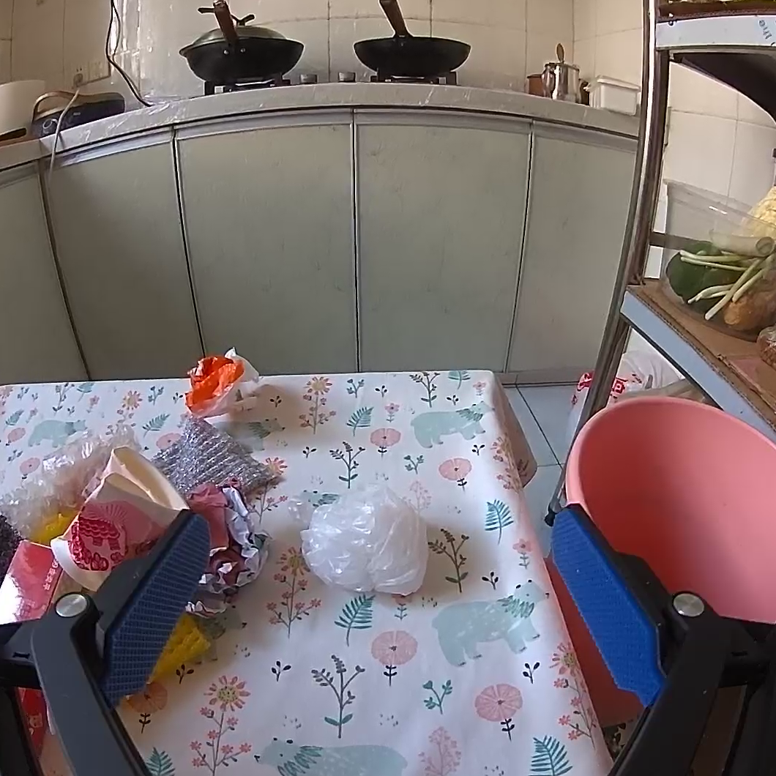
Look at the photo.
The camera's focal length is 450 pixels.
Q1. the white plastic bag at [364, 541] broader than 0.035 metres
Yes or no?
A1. Yes.

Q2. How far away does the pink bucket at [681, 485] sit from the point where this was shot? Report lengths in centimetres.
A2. 32.8 centimetres.

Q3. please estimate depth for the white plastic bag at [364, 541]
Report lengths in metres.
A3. 0.213 metres.

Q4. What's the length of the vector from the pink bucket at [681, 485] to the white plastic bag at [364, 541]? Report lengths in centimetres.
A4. 29.8 centimetres.

